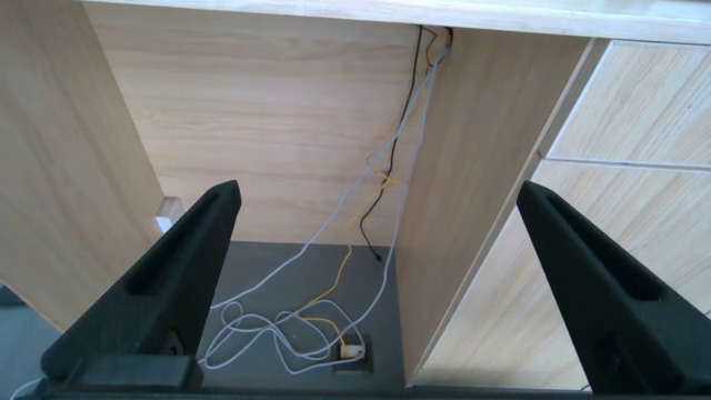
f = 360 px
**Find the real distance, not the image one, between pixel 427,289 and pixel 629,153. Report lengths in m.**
Approximately 0.532 m

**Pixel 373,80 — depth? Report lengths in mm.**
Approximately 881 mm

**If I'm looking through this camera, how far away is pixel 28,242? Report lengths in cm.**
Approximately 67.6 cm

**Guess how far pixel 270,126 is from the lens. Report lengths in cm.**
Approximately 97.3 cm

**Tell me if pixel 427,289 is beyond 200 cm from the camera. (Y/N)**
N

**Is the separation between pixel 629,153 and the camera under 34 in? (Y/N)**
Y

